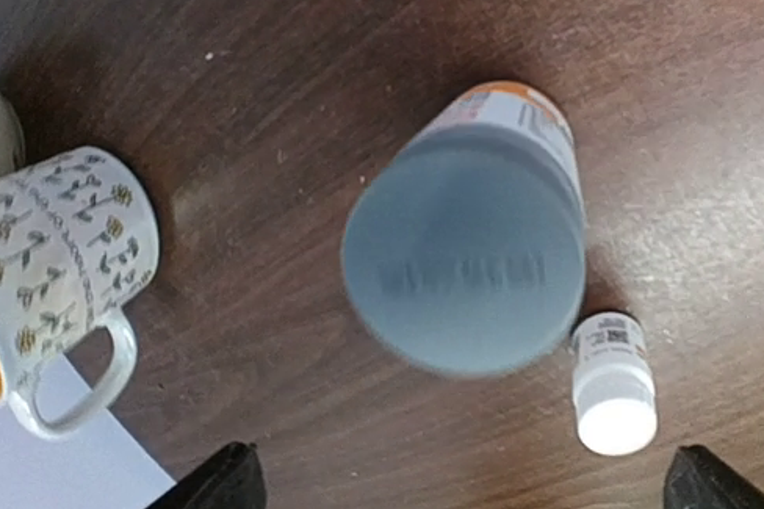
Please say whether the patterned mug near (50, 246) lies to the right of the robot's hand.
No
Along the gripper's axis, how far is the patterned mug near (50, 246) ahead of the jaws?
3.5 in
